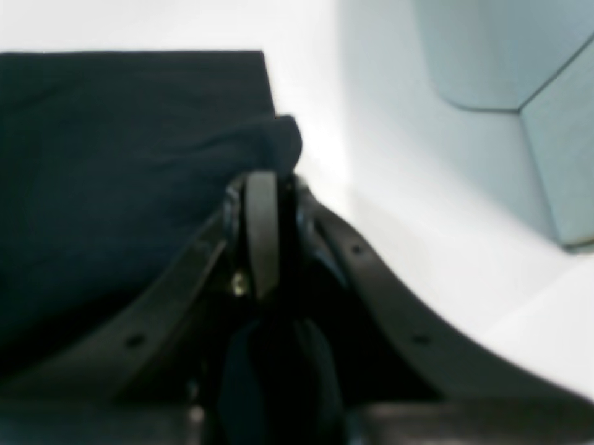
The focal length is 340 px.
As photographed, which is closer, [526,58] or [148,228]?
[148,228]

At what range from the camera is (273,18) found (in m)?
0.253

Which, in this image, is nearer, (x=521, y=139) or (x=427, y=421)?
(x=427, y=421)

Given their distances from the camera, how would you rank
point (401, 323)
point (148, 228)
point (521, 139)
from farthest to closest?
point (521, 139)
point (148, 228)
point (401, 323)

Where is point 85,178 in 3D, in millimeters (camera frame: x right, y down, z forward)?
(-109, -23, 170)

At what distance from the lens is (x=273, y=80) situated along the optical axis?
23.1 cm

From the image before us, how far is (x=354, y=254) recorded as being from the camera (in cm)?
8.0

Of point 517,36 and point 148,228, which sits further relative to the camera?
point 517,36

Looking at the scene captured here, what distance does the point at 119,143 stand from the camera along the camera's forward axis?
180 mm

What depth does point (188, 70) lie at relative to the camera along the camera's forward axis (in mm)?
205

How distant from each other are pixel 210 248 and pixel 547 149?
0.233 m

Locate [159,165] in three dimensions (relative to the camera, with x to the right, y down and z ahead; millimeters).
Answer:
(-73, -30, 176)

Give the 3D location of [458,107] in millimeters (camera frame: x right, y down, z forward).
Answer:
(113, -81, 243)

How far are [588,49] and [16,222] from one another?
31.3 cm

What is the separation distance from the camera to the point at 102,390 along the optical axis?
45mm

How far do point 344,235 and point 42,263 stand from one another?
145 mm

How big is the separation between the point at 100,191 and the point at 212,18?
0.160 metres

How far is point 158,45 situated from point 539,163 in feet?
0.878

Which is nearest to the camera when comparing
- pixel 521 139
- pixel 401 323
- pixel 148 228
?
pixel 401 323

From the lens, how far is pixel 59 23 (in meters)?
0.226

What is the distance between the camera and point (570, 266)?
0.208m

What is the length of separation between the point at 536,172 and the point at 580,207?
0.042 m

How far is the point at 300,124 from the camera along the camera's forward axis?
220 mm
